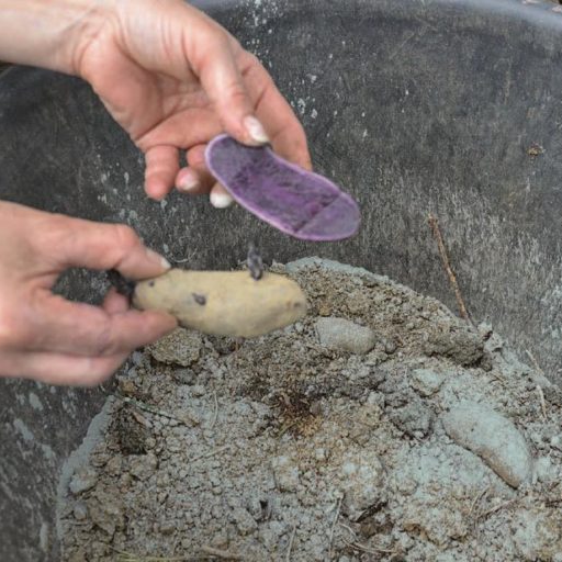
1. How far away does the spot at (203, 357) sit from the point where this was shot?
85.0 cm
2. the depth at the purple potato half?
66.4 cm
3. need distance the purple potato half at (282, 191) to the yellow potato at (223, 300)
7.4 cm
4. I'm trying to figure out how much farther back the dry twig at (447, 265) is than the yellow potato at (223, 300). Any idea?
26.4 cm
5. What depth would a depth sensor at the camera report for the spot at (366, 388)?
83.8 cm
